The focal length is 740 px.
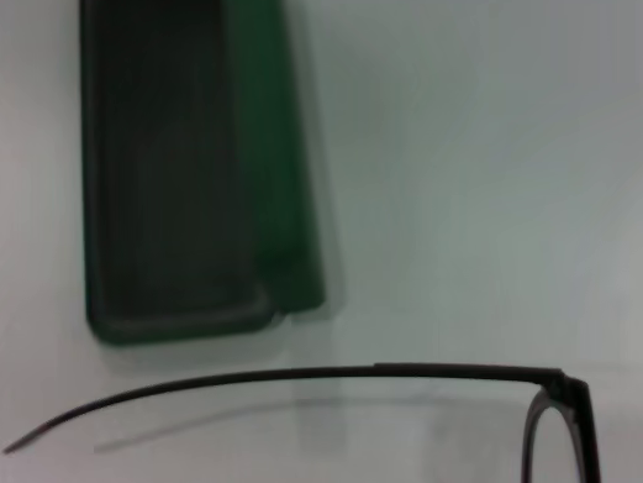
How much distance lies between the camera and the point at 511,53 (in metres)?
0.36

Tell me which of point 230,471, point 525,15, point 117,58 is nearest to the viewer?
point 230,471

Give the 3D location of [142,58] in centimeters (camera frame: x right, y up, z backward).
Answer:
(-7.3, 7.5, -30.7)

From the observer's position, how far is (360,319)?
0.29 metres

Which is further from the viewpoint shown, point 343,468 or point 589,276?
point 589,276

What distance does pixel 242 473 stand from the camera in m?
0.27

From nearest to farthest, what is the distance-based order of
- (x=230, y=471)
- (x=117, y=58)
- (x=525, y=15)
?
(x=230, y=471), (x=117, y=58), (x=525, y=15)

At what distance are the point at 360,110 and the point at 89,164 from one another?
4.64 inches

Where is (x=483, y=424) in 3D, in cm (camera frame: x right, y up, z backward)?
(6.2, -7.0, -28.9)

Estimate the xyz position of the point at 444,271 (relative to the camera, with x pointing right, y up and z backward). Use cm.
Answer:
(5.1, -1.2, -30.9)

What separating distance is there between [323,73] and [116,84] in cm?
9.0

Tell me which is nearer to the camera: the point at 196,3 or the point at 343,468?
the point at 343,468

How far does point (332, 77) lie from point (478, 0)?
9.0 centimetres

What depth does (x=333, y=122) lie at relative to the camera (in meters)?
0.33

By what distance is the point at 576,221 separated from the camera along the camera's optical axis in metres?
0.33

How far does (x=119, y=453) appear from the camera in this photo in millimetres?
263

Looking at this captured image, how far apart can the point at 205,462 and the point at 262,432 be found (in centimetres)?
2.2

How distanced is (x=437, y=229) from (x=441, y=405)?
7.4 cm

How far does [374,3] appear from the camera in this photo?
0.35 meters

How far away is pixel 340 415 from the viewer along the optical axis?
0.28 m

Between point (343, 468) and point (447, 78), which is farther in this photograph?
point (447, 78)

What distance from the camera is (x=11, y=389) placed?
264 millimetres

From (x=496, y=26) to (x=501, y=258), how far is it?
0.12 meters
